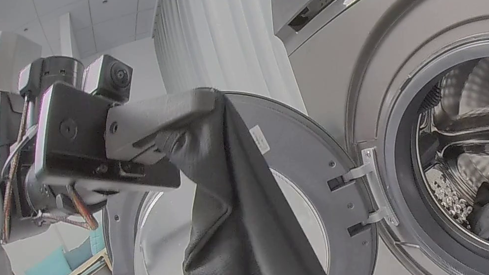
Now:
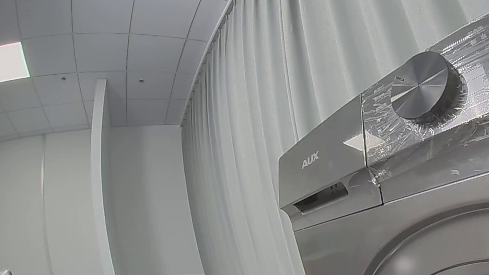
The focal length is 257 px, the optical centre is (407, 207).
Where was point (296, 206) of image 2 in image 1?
[291, 25]
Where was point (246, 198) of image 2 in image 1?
[232, 85]
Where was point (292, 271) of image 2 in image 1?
hidden
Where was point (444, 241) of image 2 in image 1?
[427, 13]
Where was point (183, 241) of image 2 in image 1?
hidden
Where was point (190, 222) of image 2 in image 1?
hidden
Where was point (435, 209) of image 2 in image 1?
out of view
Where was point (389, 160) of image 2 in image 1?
out of view
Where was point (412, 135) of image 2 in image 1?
out of view
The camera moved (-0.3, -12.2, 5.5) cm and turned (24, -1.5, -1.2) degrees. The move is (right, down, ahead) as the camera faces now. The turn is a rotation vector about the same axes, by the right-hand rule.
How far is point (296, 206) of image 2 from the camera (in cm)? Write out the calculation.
Same point in image 1: (291, 25)
Lens distortion: too large to triangulate
Depth by eye ≈ 35.7 cm
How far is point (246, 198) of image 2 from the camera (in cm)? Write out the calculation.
Same point in image 1: (232, 85)
Lens distortion: too large to triangulate
Depth by eye ≈ 163.1 cm
